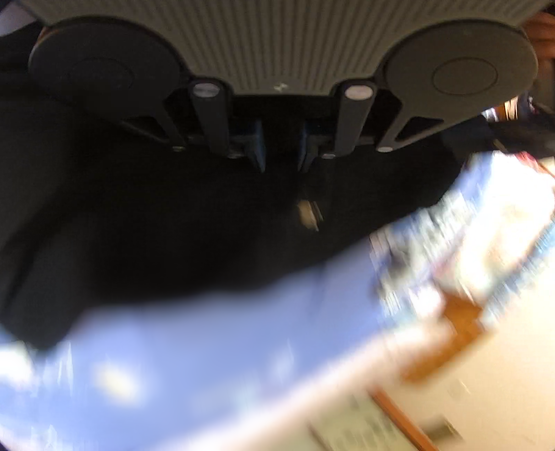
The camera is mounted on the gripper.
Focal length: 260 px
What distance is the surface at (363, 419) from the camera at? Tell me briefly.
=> Roughly 169.1 cm.
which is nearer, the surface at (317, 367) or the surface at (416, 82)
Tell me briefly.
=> The surface at (416, 82) is nearer the lens.
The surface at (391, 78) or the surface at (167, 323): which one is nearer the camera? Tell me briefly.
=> the surface at (391, 78)
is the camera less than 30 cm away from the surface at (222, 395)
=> nope
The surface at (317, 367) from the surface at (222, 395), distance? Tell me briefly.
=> Roughly 39.2 cm in a straight line.
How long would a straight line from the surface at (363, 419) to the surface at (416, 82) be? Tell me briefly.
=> Just about 244.2 cm.
